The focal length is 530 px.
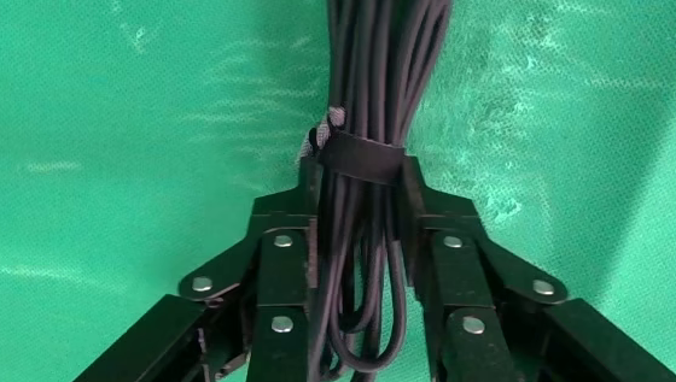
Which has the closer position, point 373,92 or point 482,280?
point 482,280

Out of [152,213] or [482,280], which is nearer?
[482,280]

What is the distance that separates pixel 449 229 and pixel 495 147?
2.37 inches

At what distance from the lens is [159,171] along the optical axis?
0.184 metres

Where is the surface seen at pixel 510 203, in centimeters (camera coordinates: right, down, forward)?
(5.9, 0.4, 18.2)

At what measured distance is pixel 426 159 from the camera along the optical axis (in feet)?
0.584

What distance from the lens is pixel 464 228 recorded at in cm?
12.9

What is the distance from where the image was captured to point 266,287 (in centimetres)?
10.6

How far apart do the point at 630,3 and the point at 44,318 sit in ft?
0.772

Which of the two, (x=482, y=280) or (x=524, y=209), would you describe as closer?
(x=482, y=280)

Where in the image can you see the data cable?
(379,51)

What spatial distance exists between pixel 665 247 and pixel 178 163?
0.568 ft

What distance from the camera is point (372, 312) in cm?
16.7

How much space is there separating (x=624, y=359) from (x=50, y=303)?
0.194m

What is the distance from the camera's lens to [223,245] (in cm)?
19.1

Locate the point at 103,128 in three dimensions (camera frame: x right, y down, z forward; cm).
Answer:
(-8.1, -2.2, 17.9)

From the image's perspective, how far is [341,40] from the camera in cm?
15.2

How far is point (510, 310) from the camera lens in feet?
0.360
